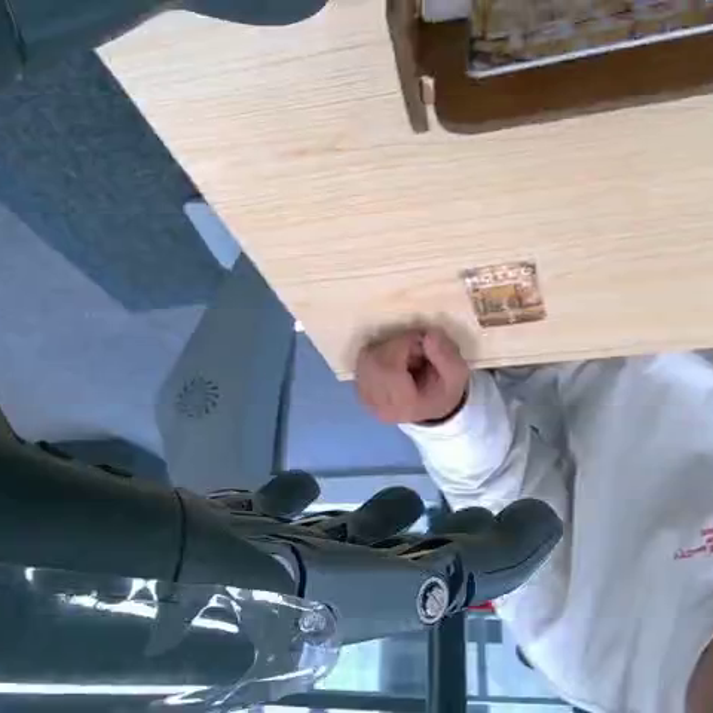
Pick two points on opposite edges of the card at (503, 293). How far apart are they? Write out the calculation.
True size: about 5.5 cm
Edge pixels: (468, 300), (539, 288)
Size in the image = sqrt((539 - 468)^2 + (300 - 288)^2) = 72 px
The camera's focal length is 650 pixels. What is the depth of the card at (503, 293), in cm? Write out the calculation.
Distance from the camera = focal length * true size / size in the image = 650 * 5.5 / 72 = 49.7 cm
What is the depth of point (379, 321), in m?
0.533
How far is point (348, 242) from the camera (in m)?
0.436
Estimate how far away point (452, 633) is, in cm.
345.1
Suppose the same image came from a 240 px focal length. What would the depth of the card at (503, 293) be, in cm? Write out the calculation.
Distance from the camera = focal length * true size / size in the image = 240 * 5.5 / 72 = 18.3 cm
